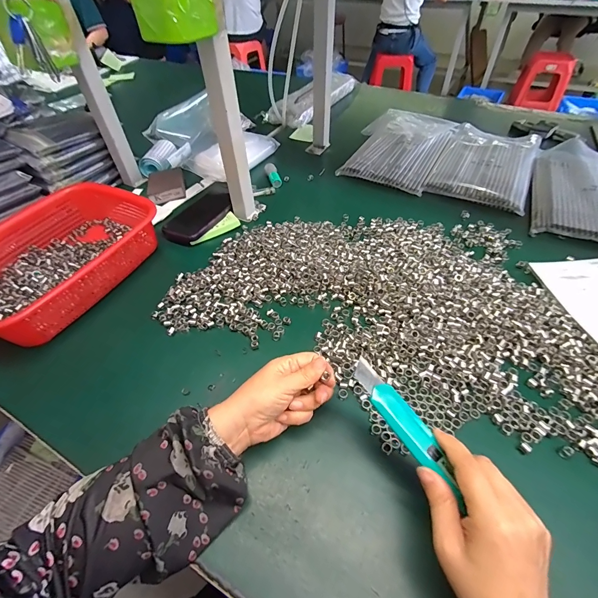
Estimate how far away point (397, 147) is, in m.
0.749
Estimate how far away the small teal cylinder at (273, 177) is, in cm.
69.5
